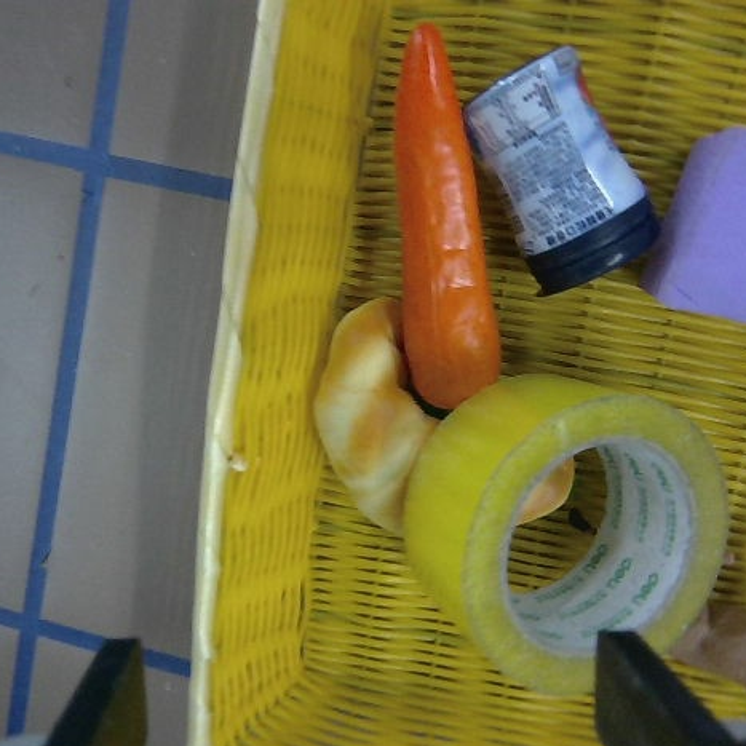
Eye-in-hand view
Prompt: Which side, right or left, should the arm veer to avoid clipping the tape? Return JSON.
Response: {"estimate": "left"}

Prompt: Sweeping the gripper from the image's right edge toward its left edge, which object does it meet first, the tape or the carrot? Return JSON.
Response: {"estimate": "the tape"}

